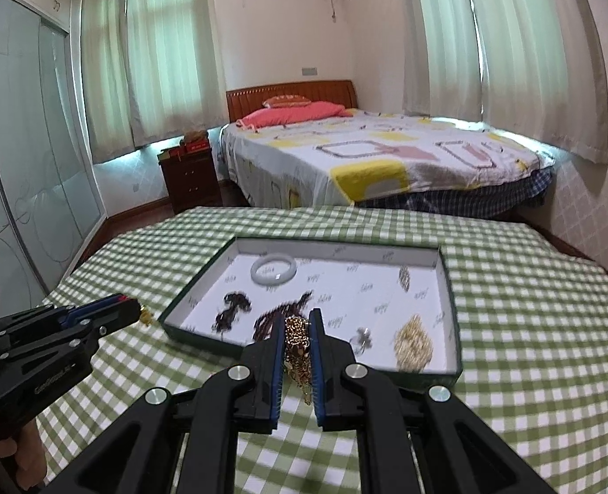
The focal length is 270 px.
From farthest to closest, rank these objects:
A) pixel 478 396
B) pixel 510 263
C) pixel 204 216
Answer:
pixel 204 216
pixel 510 263
pixel 478 396

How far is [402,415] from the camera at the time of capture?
2.11 inches

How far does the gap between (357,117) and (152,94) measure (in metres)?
1.782

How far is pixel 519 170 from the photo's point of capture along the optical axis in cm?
87.8

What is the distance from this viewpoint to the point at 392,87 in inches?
81.44

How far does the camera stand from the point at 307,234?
49.2 centimetres

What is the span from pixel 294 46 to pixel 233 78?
0.721 meters

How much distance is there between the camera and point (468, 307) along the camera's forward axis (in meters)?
0.290

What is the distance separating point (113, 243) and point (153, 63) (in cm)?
211.1

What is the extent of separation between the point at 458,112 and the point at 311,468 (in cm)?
197.4

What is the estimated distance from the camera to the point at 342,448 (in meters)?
0.175

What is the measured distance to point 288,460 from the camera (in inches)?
6.67

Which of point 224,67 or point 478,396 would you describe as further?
point 224,67

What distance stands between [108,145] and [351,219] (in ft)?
7.814

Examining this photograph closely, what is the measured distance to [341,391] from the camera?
0.068 meters

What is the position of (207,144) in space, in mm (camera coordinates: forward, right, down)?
(2027, -795, -857)

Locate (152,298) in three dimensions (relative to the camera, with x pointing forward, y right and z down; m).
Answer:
(0.371, -0.237, 0.080)

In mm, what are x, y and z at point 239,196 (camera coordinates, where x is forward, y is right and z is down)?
(2258, -558, -439)

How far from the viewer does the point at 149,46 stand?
1570 millimetres

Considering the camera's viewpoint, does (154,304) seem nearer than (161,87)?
Yes

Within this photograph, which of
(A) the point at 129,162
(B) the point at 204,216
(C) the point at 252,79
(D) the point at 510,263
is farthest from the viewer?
(C) the point at 252,79

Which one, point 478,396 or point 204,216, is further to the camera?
point 204,216

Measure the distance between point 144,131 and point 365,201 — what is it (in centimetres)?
217.0
